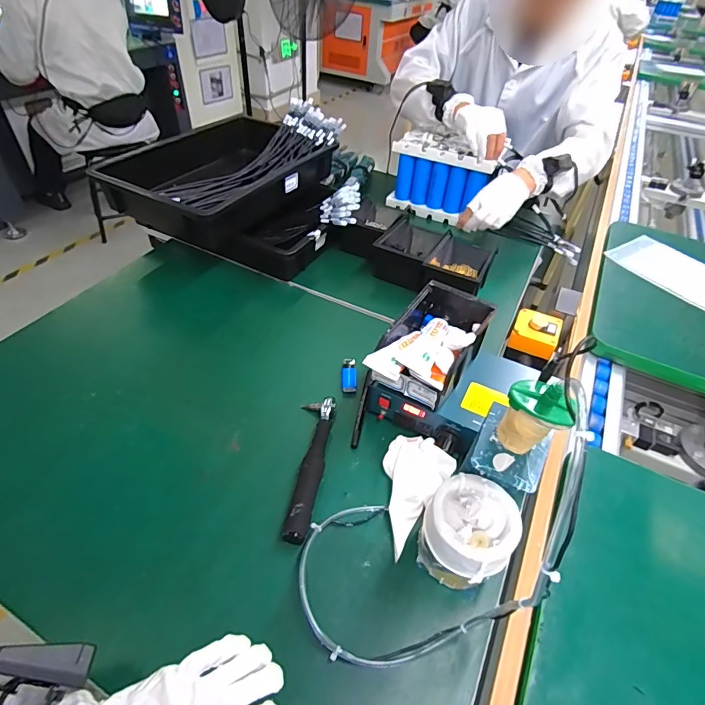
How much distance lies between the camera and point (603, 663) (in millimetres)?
381

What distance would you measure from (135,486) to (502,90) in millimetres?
1198

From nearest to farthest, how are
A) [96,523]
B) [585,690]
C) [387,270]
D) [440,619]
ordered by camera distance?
[585,690], [440,619], [96,523], [387,270]

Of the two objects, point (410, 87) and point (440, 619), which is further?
point (410, 87)

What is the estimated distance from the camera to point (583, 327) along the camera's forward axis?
28.72 inches

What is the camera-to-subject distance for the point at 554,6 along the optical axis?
3.088 ft

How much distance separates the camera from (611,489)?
1.669 feet

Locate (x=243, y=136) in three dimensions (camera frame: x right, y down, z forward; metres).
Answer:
(-0.288, -0.573, 1.133)

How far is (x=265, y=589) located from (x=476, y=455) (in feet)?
0.899

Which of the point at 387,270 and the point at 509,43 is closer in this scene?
the point at 387,270

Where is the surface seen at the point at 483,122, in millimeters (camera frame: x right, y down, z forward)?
(280, -494, 917)

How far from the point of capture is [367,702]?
387 mm

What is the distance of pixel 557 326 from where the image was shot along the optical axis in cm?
71.1

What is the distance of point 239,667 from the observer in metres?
0.391

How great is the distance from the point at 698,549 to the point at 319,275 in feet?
2.336

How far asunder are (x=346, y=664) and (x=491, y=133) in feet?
3.152

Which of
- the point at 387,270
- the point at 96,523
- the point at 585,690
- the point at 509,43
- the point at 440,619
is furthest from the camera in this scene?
the point at 509,43

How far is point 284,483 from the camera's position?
1.754 feet

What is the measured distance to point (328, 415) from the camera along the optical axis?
594 mm

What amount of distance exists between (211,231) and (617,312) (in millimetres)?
729

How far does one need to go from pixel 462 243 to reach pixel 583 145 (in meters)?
0.355

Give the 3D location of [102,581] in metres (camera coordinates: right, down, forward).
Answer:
(-0.267, 0.244, 0.456)

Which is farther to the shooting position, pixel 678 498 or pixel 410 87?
pixel 410 87
